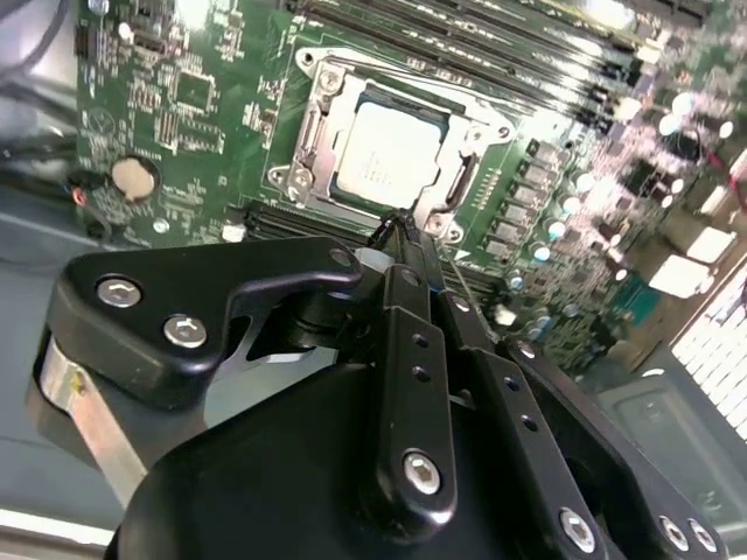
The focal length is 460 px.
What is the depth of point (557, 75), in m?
0.200
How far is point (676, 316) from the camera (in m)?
0.231
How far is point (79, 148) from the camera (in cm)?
22.3
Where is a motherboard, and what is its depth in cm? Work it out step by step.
Pixel: (540, 131)
Edges: (85, 183), (693, 183)
Size in pixels = 693 - 85 = 608 px
Real size ≈ 29.5 cm
Depth = focal length * real size / size in pixels = 460 * 29.5 / 608 = 22.3 cm
